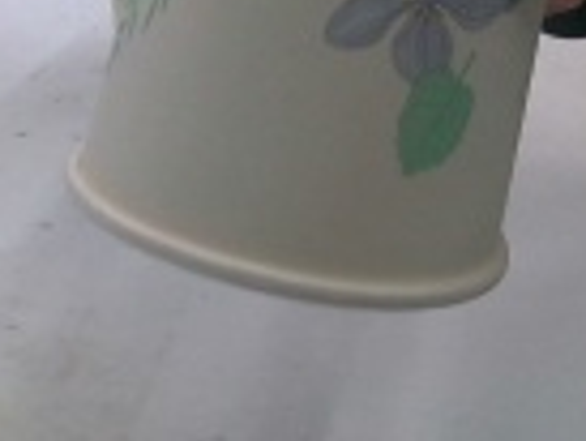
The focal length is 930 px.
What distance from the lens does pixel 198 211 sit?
0.118m

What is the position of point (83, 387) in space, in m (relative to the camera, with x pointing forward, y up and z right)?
(0.226, -0.040, -0.051)

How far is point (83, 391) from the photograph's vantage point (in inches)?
8.88

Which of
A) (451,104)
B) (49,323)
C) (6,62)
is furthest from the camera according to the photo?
(6,62)

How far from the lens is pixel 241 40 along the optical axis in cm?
11.2

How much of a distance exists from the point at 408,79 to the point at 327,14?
13mm

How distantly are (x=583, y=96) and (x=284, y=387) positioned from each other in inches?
9.65

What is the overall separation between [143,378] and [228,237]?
0.407 feet

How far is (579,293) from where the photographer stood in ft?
0.960

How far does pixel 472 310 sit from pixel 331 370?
0.054 metres

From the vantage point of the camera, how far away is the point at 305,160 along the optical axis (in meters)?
0.115

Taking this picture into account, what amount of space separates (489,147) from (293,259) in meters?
0.030

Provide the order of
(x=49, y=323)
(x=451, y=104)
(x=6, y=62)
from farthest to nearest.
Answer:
1. (x=6, y=62)
2. (x=49, y=323)
3. (x=451, y=104)

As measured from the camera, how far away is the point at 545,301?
28.6cm

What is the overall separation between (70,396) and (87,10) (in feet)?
0.798

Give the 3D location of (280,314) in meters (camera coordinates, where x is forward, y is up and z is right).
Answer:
(0.261, -0.026, -0.004)

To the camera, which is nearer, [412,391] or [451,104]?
[451,104]

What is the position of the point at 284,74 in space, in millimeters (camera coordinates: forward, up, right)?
(112, 18, -1)

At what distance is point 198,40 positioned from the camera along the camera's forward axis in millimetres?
115

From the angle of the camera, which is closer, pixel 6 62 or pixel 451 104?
pixel 451 104

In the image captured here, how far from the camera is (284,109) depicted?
0.372 feet

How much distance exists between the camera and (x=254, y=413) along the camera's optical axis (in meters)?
0.229
